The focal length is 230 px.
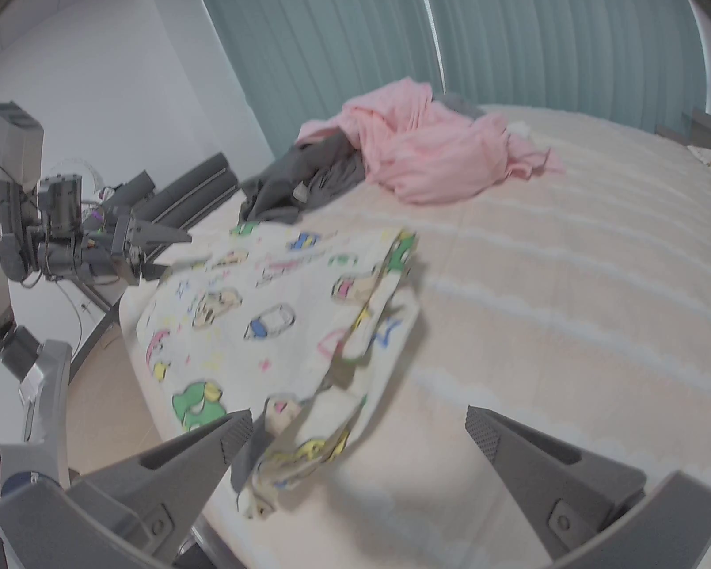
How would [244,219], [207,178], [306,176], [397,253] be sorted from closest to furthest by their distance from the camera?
1. [397,253]
2. [306,176]
3. [244,219]
4. [207,178]

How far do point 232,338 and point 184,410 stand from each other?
0.182 ft

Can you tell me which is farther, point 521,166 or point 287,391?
point 521,166

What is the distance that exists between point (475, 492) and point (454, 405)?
49 millimetres

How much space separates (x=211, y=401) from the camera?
10.8 cm

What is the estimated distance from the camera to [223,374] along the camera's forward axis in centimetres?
11.9

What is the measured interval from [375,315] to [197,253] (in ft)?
0.919

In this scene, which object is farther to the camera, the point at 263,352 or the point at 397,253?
the point at 397,253

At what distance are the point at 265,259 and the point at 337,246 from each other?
7.7 centimetres

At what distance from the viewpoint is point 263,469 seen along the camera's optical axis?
8.3cm

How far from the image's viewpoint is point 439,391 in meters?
0.120

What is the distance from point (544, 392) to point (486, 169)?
0.265 m

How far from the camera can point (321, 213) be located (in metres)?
0.341

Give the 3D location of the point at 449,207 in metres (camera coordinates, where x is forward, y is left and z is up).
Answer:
(0.264, -0.115, 0.096)

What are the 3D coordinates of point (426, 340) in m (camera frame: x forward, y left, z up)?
(0.148, -0.048, -0.037)

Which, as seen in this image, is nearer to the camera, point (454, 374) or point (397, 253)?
point (454, 374)

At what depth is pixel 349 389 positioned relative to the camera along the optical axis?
11.7cm

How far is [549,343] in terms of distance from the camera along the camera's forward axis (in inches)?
4.68

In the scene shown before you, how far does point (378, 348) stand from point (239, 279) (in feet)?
0.473

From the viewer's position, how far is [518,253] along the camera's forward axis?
18.4 centimetres

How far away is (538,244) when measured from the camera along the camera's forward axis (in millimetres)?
183

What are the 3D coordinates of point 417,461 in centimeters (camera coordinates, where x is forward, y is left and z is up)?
(9.7, -3.3, -9.2)

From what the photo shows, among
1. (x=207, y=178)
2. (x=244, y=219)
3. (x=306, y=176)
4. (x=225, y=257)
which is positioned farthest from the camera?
(x=207, y=178)
